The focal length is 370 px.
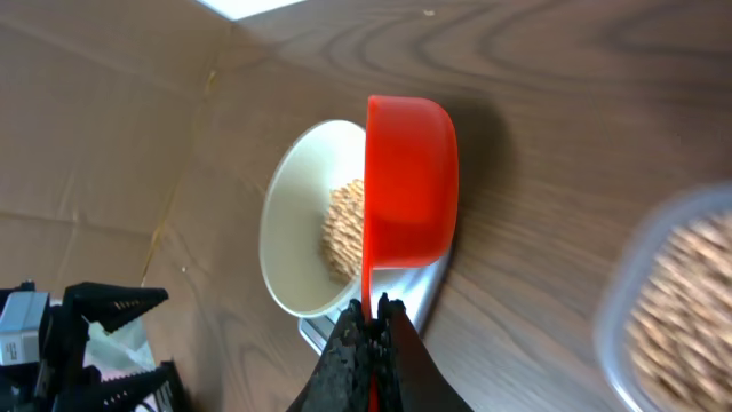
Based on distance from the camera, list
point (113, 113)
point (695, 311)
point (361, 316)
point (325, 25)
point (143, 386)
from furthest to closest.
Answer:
1. point (113, 113)
2. point (325, 25)
3. point (143, 386)
4. point (695, 311)
5. point (361, 316)

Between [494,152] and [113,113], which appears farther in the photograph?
[113,113]

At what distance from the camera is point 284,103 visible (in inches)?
24.83

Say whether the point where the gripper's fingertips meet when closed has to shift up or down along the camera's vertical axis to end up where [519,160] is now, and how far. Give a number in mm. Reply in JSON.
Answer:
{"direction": "up", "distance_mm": 70}

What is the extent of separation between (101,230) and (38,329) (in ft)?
2.48

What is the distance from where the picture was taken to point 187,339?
70.0 centimetres

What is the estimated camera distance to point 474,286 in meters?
0.31

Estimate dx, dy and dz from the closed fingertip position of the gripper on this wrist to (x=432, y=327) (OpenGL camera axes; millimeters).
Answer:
(62, -74, -231)

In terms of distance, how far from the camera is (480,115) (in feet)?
1.11

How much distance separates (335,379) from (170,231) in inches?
38.50

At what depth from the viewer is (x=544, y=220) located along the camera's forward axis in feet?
0.91

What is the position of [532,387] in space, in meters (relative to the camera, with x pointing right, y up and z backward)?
(0.119, -0.128, -0.258)

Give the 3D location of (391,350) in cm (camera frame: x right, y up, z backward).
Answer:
(0.5, -2.8, -7.0)

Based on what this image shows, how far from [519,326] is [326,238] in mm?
198

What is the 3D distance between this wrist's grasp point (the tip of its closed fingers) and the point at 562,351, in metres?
0.21

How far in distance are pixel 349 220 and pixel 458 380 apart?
0.557 ft

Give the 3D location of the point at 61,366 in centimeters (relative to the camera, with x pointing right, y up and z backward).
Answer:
(-26.3, -14.2, -32.1)

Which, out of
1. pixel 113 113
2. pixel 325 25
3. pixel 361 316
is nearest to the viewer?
pixel 361 316

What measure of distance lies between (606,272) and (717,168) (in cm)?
8.5

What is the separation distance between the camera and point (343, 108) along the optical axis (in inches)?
19.71

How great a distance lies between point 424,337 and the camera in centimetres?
32.9

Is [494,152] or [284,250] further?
[284,250]

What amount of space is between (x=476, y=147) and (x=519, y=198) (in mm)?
66

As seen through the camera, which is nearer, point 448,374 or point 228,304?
point 448,374

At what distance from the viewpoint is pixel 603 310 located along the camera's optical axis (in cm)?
23.8

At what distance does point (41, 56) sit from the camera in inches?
29.88

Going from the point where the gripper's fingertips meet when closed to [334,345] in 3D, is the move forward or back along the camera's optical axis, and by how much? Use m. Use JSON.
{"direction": "back", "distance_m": 0.017}
